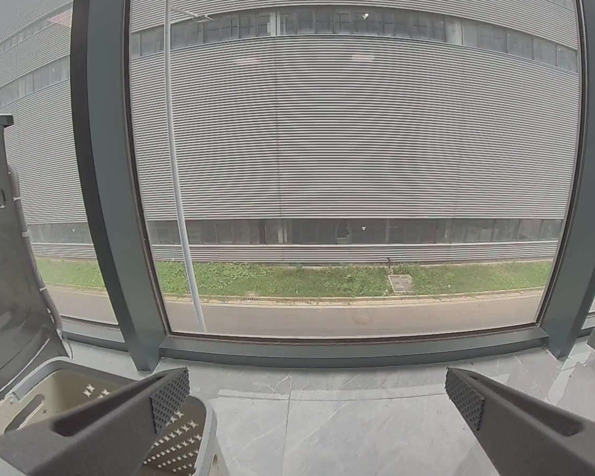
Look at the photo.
- distance camera to the point at (x=231, y=118) (millimetres): 685
- the point at (x=456, y=104)–the point at (x=442, y=0) distance (millimetres): 293
- camera-to-point at (x=286, y=128) distance (millimetres): 686
- sensor-to-point at (x=407, y=338) distance (millimetres): 886
- lens-to-point at (x=123, y=323) distance (millimetres): 758
- estimated depth of the point at (x=442, y=0) (millimetres): 527
- depth reading for the point at (x=455, y=416) (millimetres): 618
- depth at the point at (x=456, y=104) (millimetres): 628
